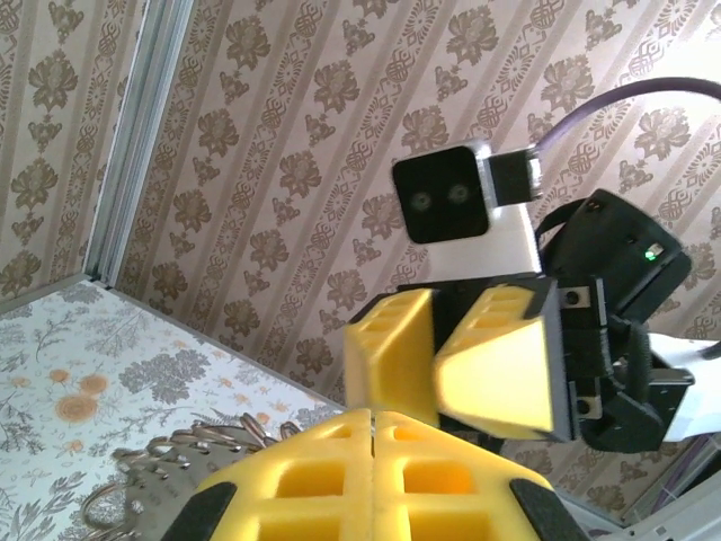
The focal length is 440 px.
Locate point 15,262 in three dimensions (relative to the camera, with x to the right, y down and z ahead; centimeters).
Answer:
(-47.5, -1.2, 59.1)

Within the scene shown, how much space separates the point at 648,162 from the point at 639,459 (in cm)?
48.2

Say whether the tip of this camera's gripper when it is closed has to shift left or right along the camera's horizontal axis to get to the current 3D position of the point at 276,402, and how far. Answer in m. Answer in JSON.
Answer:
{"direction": "left", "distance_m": 0.131}

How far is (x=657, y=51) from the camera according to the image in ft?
1.789

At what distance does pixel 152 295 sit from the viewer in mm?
773

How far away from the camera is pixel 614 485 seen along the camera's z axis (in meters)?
0.741

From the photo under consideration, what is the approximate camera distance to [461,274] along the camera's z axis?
0.682 feet

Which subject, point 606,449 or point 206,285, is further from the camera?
point 206,285

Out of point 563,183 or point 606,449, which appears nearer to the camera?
point 606,449

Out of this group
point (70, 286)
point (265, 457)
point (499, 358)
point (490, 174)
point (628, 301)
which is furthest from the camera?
point (70, 286)

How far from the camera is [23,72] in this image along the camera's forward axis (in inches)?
18.72

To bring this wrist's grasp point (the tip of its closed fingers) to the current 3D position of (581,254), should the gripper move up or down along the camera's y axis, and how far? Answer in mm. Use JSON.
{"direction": "up", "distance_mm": 44}

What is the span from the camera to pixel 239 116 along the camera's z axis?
654 millimetres

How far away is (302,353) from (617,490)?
23.18 inches

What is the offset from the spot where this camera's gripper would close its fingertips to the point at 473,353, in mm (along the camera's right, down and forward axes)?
(29, -11, 30)

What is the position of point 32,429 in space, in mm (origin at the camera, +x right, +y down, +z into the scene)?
(-343, 164, 448)

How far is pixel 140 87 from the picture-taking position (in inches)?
25.13

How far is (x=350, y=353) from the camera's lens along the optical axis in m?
0.153

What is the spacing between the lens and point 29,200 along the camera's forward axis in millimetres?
565

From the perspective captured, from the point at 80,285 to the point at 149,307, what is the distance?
10.4 cm

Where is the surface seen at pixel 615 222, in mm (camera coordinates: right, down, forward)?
(136, -26, 235)

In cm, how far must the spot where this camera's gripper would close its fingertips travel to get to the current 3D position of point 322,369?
68.5

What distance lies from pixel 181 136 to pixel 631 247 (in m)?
0.647

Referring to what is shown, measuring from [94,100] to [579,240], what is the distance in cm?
63.3

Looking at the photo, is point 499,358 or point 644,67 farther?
point 644,67

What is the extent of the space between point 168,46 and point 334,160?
28.6 cm

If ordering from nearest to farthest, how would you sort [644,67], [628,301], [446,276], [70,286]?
[446,276], [628,301], [644,67], [70,286]
